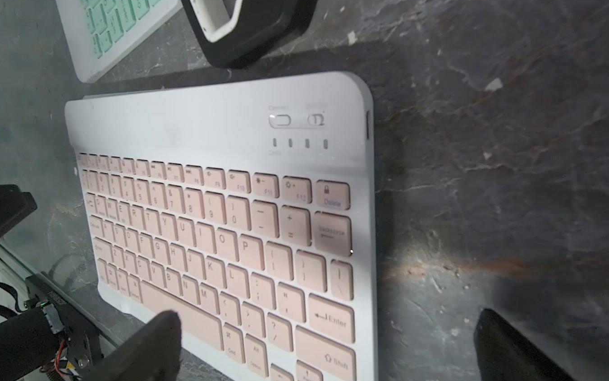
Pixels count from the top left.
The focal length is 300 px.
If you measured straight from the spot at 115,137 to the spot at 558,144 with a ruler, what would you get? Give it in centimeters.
23.5 centimeters
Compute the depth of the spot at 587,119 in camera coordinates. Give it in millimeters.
78 millimeters
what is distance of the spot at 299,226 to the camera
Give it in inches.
5.1 inches
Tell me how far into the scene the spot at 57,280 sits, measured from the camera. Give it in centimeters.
40.9 centimeters
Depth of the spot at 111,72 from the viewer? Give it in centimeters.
22.9 centimeters
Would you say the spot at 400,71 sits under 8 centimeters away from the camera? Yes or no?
No
